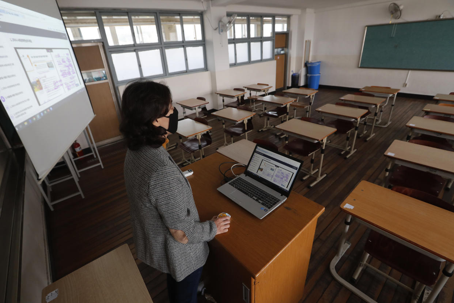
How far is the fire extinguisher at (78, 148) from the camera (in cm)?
415.6
